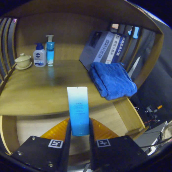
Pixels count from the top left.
(1) For a 10 millimeters opening, is the blue-and-white tube located at (78,109) narrow enough? Write 1 for yes and 0 for no.
Solution: 0
